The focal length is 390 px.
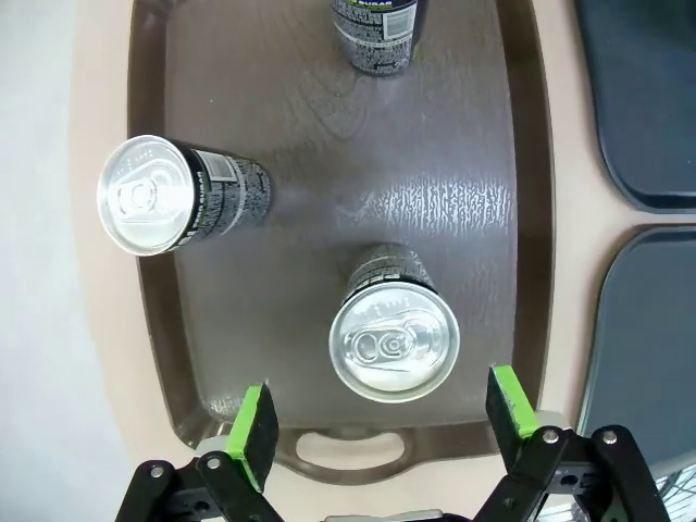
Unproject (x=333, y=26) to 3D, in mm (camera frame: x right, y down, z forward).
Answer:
(-16, -175, 231)

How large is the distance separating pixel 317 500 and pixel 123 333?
0.233 metres

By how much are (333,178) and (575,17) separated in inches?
9.01

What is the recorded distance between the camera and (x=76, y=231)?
27.9cm

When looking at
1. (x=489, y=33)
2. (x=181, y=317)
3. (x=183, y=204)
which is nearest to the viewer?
(x=183, y=204)

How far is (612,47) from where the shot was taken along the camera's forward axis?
21.8 cm

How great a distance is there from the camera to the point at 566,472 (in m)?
0.084

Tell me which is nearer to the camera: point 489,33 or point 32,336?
point 489,33

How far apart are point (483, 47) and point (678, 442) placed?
432mm

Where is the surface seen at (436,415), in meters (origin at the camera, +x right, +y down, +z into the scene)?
(0.064, 0.107, 0.295)

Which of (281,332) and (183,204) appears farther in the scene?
(281,332)

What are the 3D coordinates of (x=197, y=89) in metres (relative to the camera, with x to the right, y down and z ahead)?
(-0.115, -0.138, 0.246)

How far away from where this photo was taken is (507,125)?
241 millimetres

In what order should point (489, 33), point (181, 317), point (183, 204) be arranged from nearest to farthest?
point (183, 204)
point (489, 33)
point (181, 317)

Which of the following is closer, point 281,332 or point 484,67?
point 484,67

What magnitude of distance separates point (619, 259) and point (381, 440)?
0.779 feet

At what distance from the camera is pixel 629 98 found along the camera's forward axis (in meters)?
0.227

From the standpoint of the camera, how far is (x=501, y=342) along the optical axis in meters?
0.278

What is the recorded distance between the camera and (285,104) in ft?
0.808

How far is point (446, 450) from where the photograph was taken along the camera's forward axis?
28.4cm

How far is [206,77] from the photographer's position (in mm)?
243

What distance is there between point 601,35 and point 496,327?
24.6 centimetres

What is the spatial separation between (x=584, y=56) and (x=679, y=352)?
0.272m
